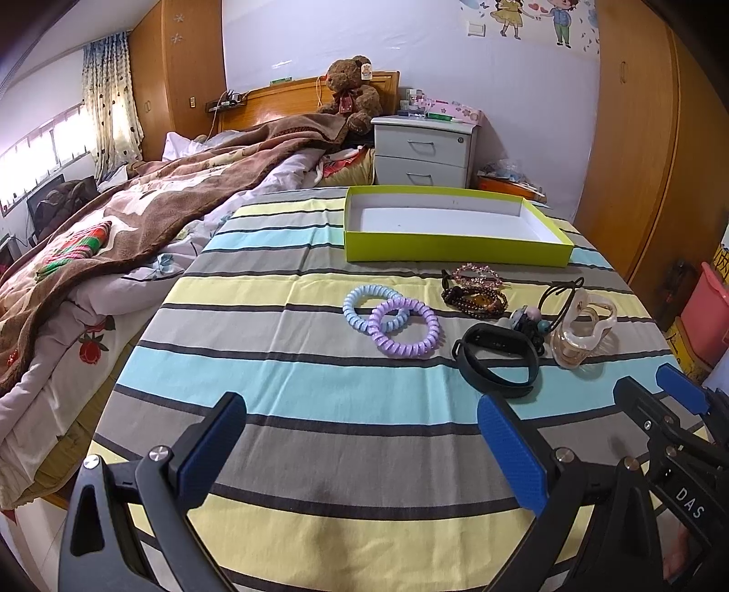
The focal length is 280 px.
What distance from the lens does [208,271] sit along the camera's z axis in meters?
0.283

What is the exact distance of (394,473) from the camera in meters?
0.136

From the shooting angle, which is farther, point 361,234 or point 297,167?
point 297,167

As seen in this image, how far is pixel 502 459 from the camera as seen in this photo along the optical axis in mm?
81

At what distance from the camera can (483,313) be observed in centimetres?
22.3

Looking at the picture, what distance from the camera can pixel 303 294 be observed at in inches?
9.66

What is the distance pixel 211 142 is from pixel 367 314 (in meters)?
1.876

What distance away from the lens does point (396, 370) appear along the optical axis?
0.188m

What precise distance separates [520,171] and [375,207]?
122.7 centimetres

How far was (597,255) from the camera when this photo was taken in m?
0.306

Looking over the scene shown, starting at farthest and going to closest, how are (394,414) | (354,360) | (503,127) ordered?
1. (503,127)
2. (354,360)
3. (394,414)

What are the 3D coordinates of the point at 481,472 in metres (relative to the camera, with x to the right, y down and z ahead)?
(0.069, 0.091, 0.131)

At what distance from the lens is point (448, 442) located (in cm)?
14.7

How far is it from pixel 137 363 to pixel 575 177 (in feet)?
5.664

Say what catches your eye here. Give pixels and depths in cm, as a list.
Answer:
- empty green box (455, 248): 26.9 cm
- striped cloth (318, 387): 17.9 cm

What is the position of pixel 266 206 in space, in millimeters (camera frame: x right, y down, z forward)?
(-153, -174, 415)

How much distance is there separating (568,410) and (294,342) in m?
0.213
